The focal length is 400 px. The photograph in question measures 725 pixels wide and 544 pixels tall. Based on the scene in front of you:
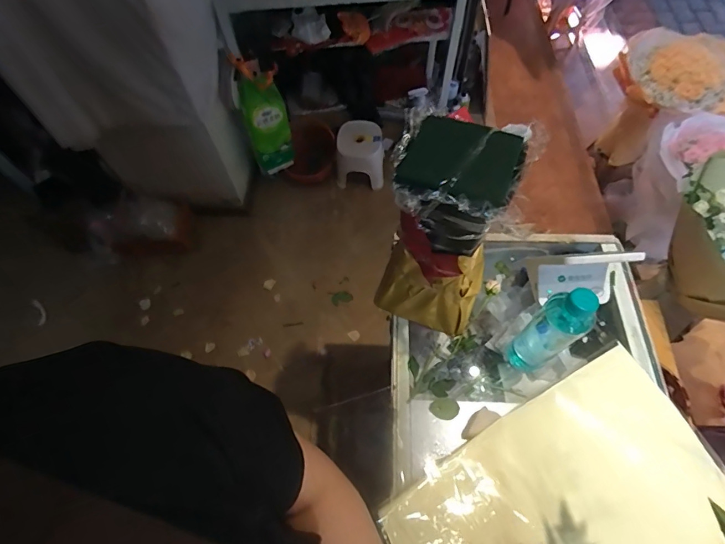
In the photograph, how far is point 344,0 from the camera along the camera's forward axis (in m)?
1.315

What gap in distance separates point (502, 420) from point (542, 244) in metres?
0.334

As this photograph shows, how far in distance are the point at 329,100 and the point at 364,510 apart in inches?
70.23

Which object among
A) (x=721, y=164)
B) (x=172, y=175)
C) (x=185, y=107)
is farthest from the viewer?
(x=172, y=175)

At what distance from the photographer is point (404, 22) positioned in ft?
4.645

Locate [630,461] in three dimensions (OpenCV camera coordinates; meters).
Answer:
(0.371, 0.262, 0.560)

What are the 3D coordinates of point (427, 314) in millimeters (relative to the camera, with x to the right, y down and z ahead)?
(104, 67, 645)

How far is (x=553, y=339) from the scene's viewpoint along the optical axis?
513 millimetres

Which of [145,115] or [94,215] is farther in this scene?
[94,215]

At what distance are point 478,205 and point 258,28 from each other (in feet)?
4.169

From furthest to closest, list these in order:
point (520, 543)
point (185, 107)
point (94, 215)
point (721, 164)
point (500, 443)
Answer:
1. point (94, 215)
2. point (185, 107)
3. point (721, 164)
4. point (500, 443)
5. point (520, 543)

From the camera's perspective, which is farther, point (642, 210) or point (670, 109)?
point (642, 210)

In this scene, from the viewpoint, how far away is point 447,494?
1.703 feet

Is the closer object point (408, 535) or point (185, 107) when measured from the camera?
point (408, 535)

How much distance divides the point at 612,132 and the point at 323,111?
4.771 feet

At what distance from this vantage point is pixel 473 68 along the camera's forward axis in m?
2.018

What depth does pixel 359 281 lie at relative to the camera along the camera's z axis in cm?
159.5

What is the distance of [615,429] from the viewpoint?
58.0 centimetres

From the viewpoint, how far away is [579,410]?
583mm

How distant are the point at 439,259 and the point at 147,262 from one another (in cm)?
160.8

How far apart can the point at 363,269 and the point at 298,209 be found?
1.348 ft

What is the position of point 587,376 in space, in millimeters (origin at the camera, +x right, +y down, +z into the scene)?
(344, 160, 617)

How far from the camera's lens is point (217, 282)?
1635mm
